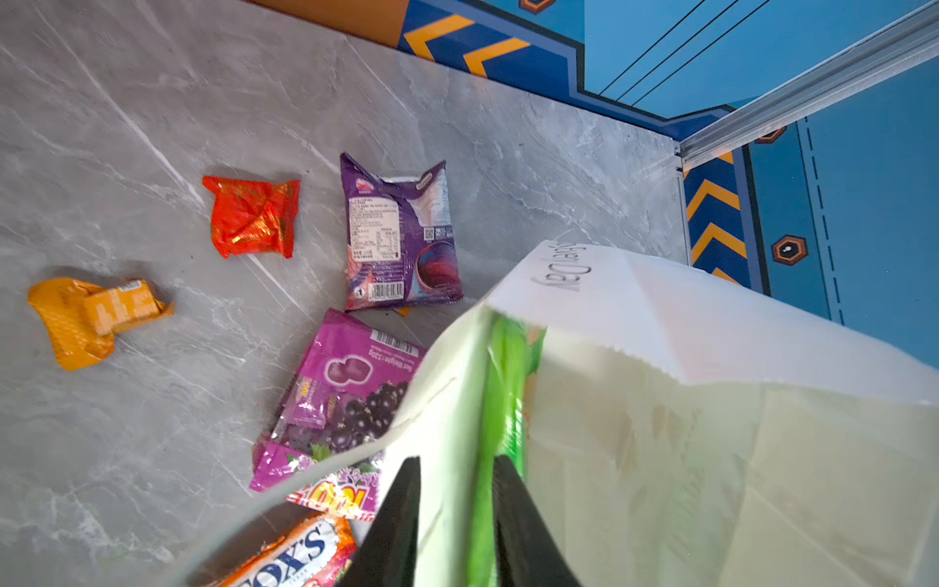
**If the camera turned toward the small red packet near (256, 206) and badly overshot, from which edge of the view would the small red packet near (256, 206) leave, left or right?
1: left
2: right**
2

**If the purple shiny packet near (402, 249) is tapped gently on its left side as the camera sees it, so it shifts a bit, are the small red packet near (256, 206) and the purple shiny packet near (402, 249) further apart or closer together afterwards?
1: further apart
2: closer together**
1

